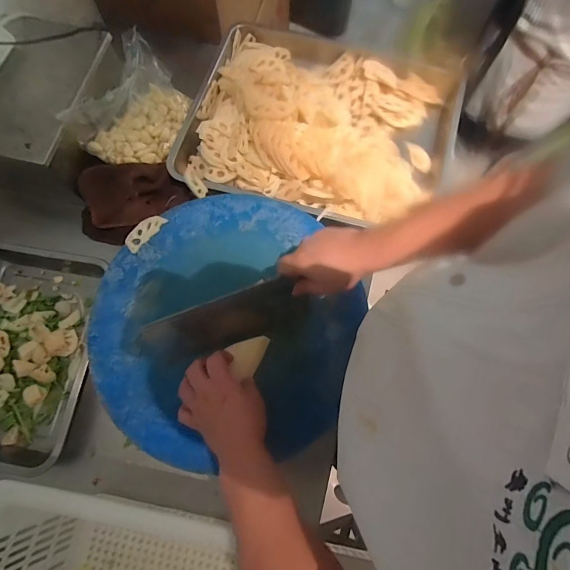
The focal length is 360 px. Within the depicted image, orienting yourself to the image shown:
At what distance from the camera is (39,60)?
2.006 ft

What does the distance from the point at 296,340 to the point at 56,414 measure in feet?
1.35

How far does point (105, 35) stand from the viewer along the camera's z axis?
2.061 ft

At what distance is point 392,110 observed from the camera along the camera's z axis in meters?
0.83

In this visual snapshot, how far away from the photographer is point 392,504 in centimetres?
21.7

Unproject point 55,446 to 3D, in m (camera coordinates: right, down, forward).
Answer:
(-0.350, 0.247, 0.554)

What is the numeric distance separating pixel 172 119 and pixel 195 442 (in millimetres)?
573

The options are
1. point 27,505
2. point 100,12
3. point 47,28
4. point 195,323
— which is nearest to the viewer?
point 27,505

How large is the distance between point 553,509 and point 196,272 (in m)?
0.50

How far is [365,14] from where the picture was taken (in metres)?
1.82

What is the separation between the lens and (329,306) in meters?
0.56

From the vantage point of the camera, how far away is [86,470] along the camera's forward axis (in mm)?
570

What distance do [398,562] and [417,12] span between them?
2268 millimetres

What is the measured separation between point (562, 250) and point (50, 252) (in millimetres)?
719

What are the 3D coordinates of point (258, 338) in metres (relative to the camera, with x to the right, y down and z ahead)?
(-0.038, 0.079, 0.529)

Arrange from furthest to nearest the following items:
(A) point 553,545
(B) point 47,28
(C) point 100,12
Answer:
(C) point 100,12 → (B) point 47,28 → (A) point 553,545

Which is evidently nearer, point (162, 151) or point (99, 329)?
point (99, 329)

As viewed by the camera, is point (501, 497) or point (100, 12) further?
point (100, 12)

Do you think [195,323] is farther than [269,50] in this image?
No

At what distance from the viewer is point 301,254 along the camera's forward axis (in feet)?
1.50

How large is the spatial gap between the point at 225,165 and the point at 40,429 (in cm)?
54.2

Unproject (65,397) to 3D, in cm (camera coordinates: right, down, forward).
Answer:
(-36.3, 18.6, 59.9)

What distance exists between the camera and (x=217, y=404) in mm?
427
